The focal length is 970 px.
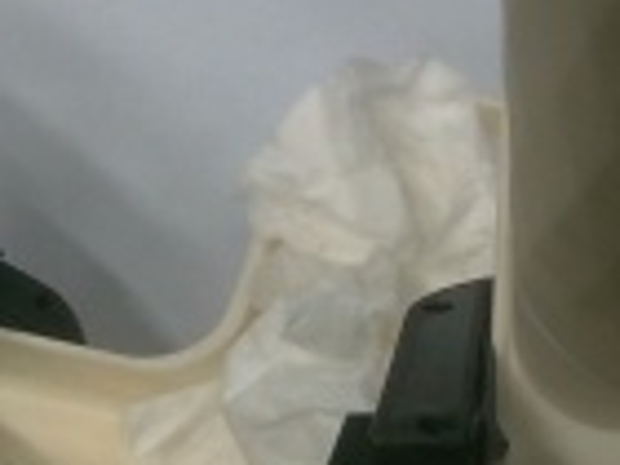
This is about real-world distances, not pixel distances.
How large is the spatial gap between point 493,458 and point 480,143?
101 millimetres

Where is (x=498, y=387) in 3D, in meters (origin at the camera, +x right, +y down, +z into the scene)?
(0.018, 0.015, 0.090)

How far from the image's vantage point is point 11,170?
0.256 m

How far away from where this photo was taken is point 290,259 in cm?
17.6

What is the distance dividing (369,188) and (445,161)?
1.5cm

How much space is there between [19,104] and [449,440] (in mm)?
215

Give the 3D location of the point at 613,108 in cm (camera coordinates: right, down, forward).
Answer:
(1.9, -0.8, 5.9)

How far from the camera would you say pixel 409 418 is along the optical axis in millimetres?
79

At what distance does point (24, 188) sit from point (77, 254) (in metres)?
0.026

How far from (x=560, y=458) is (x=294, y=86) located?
0.180 m

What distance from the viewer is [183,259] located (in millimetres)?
230

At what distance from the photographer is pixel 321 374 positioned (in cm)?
16.5

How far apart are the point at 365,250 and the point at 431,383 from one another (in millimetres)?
87

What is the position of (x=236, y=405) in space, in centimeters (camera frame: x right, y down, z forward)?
(-1.2, 2.9, 16.7)

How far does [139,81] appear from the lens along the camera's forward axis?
0.264 meters

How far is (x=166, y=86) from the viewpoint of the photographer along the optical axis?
0.261 meters

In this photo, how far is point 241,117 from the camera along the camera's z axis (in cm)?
25.0

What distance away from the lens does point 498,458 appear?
84 mm
